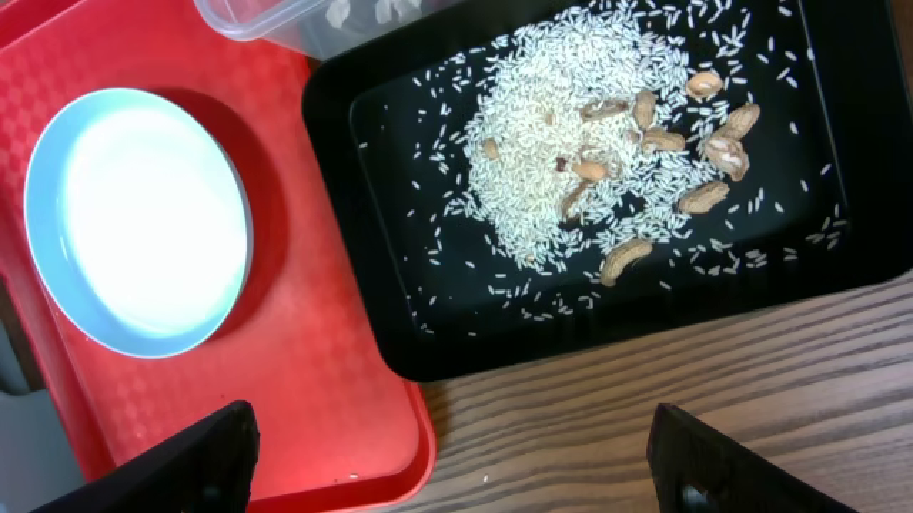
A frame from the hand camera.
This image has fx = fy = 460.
Prompt: how far left-right is the black tray at x=848, y=106 relative to the hand
Roughly is fine. Use a full sentence.
Response: I need to move sideways to line up with the black tray at x=848, y=106, and the move is 19 centimetres to the right.

Prompt: Along the gripper's pointing direction, would the black tray at x=848, y=106 lie beyond a 12 centimetres advance? (yes/no)
Response: yes

Prompt: In the tool frame, what's the up-or-down component of the offset to the black tray at x=848, y=106 from the tool axis? Roughly is fine. Use a full sentence.
Response: The up/down offset of the black tray at x=848, y=106 from the tool axis, in the gripper's own frame, is 5 centimetres up.

